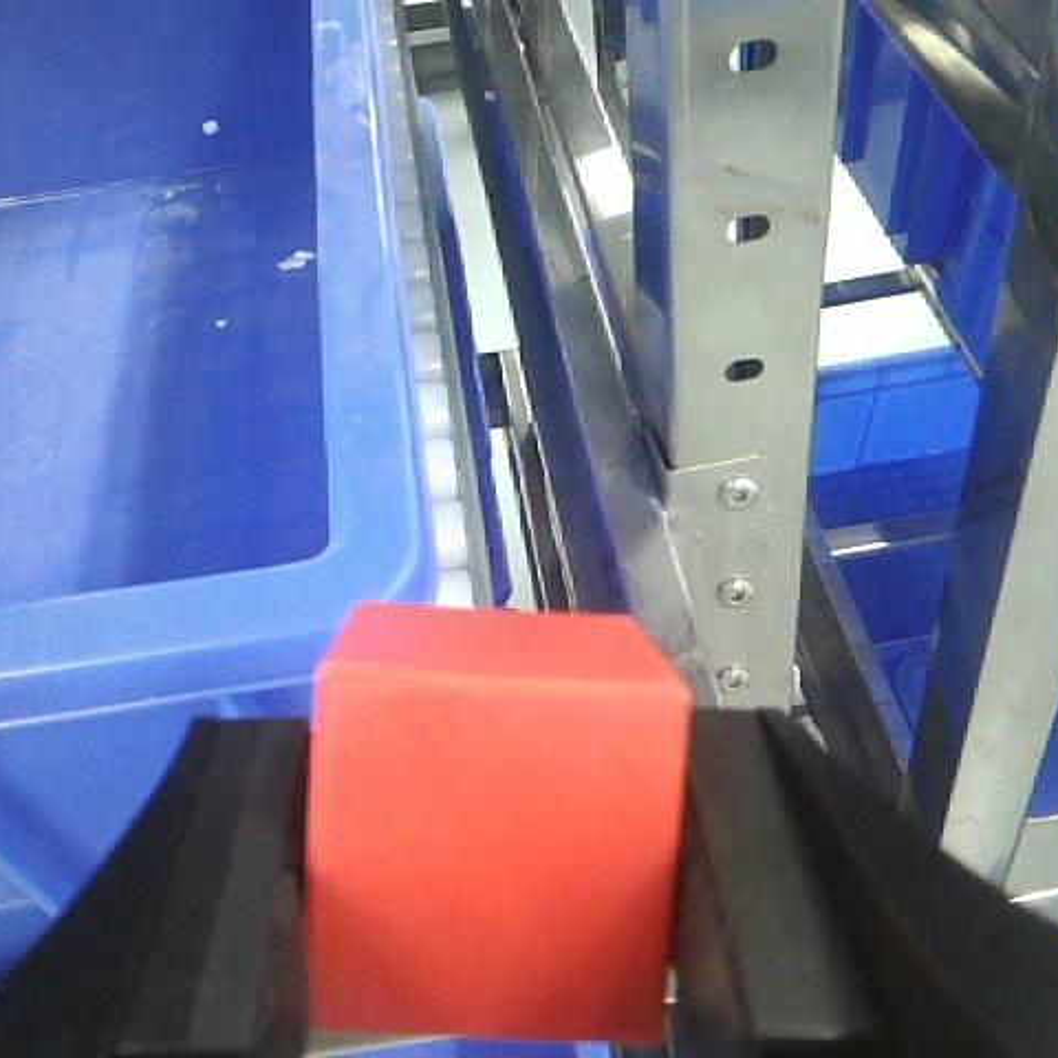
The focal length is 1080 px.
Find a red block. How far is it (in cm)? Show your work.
Pixel: (497, 818)
Endpoints: (308, 816), (682, 831)
Span in the image = √((682 − 308)² + (831 − 816)²) = 374 px
Real span ≈ 3.3 cm
Depth = focal length × real span ÷ span in the image = 1080 × 3.3 ÷ 374 = 9.5 cm
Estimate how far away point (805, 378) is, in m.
0.361
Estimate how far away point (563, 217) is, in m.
0.553
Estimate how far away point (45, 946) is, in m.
0.076
